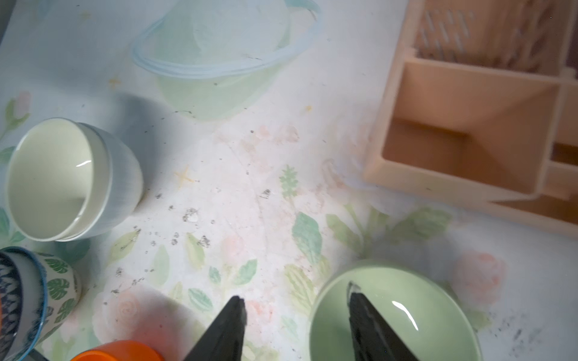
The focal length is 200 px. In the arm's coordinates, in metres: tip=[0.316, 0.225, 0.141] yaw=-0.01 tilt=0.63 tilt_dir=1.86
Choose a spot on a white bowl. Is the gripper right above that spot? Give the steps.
White bowl: at (123, 196)
Going straight down, the gripper lands at: (316, 253)
Gap right in the picture ~ -0.207 m
Gap up in the picture ~ 0.056 m
Picture right, in the arm's axes = (cos(yaw), sin(yaw)) = (cos(-0.01), sin(-0.01)) = (1.000, -0.010)
Picture up, in the arm's axes = (-sin(yaw), cos(yaw)) = (0.010, 1.000)
Move = gap right * picture right + gap up * picture up = -0.207 * (1.000, -0.010) + 0.056 * (0.010, 1.000) = (-0.206, 0.058) m
New position = tip + move = (0.316, 0.225) + (-0.206, 0.058) = (0.110, 0.283) m
Length of the move = sqrt((-0.206)**2 + 0.058**2) = 0.214 m
Lined up (within 0.02 m)? 0.214 >= 0.02, so no
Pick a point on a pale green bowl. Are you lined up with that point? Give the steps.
Pale green bowl: at (438, 336)
Going straight down, the gripper lands at: (316, 253)
Gap right in the picture ~ 0.101 m
Gap up in the picture ~ -0.052 m
Picture right, in the arm's axes = (cos(yaw), sin(yaw)) = (cos(-0.01), sin(-0.01)) = (1.000, -0.010)
Picture up, in the arm's axes = (-sin(yaw), cos(yaw)) = (0.010, 1.000)
Move = gap right * picture right + gap up * picture up = 0.101 * (1.000, -0.010) + (-0.052) * (0.010, 1.000) = (0.100, -0.053) m
New position = tip + move = (0.316, 0.225) + (0.100, -0.053) = (0.416, 0.172) m
Length of the move = sqrt(0.100**2 + (-0.053)**2) = 0.113 m
Lined up (within 0.02 m)? 0.113 >= 0.02, so no
